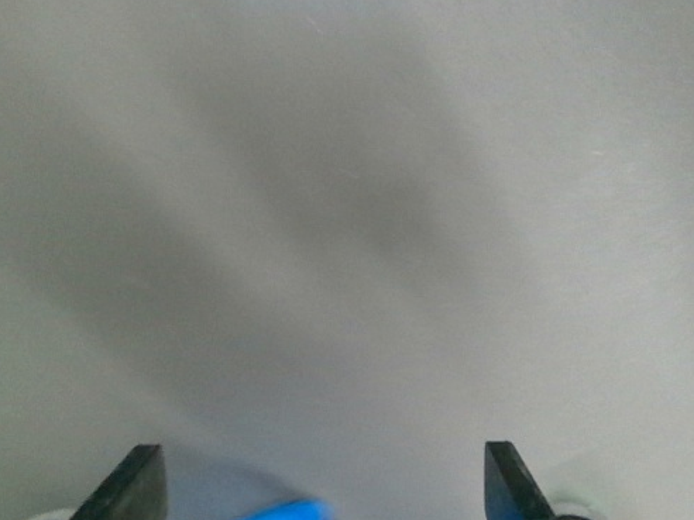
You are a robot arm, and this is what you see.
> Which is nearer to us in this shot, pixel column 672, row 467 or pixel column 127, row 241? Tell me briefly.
Pretty sure it's pixel column 127, row 241.
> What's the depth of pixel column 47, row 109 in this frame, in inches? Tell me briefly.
The camera is 11.8 in from pixel column 47, row 109.
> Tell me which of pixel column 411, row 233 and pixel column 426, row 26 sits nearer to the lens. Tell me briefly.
Pixel column 426, row 26, it seems.
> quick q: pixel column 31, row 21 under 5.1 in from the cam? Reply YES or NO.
NO
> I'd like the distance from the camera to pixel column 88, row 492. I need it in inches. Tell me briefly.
Estimated at 18.8 in.
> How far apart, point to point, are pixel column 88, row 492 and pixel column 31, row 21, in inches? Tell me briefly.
roughly 15.3 in
